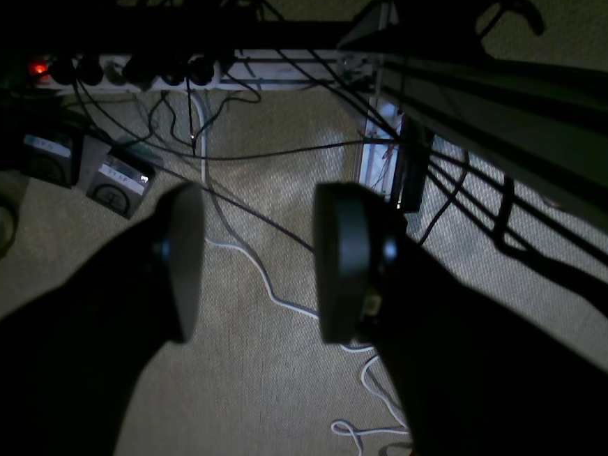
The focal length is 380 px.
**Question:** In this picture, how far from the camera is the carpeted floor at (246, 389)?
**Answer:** Roughly 33.5 in

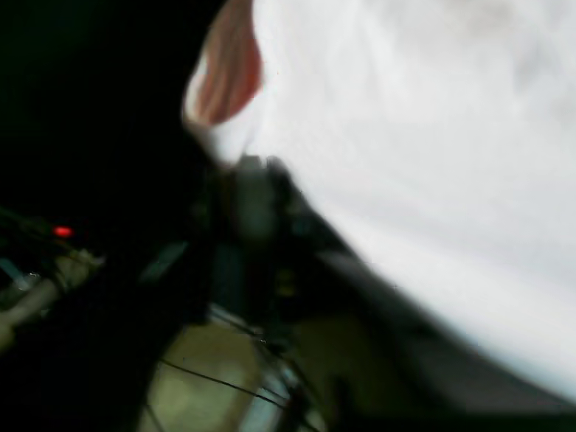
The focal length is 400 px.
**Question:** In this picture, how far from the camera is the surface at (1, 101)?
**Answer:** Roughly 4.7 in

